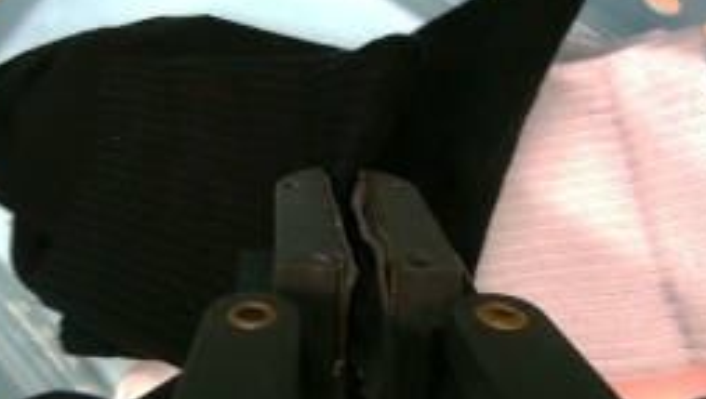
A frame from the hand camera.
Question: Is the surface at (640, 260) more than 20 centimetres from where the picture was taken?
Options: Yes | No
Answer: No

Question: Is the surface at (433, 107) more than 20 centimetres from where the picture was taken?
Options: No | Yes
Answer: No

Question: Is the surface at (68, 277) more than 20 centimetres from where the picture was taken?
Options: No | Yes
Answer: No

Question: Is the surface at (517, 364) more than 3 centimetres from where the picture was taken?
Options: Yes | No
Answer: Yes

